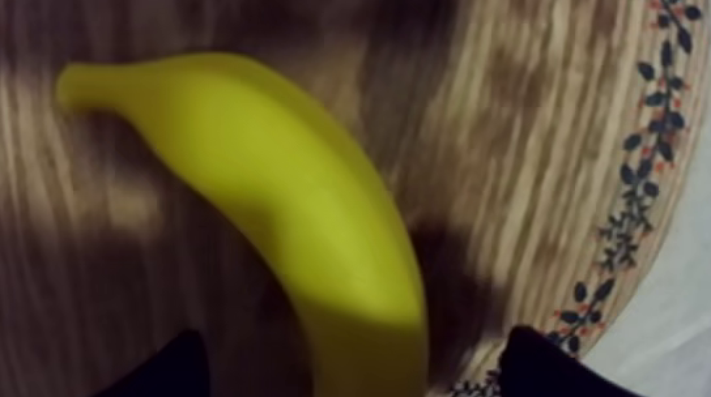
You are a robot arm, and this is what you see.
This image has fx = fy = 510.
Could you estimate how far pixel <682, 366> is from the camera in cm? Roughly is fine. Answer in a sentence.

Its depth is about 24 centimetres.

How far does pixel <664, 357> sit from pixel <706, 274> in cm? Roughly is fine. Tell me briefly.

Estimated: 5 centimetres.

Using depth, how far is pixel <690, 361> from pixel <710, 348> in cm? Roughly is fine. Tell me briefly.

Best guess: 2 centimetres.

In this image, is pixel <710, 348> over 10 centimetres away from the camera? Reply YES or NO.

YES

